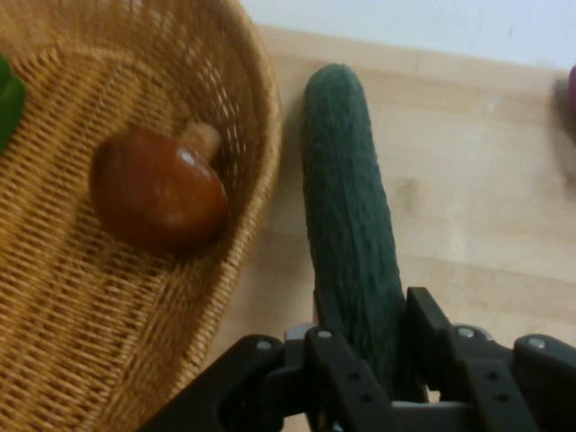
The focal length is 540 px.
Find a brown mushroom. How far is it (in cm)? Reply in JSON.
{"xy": [157, 193], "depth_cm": 25.9}
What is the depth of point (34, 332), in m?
0.298
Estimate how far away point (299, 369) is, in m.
0.131
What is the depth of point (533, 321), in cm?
30.8
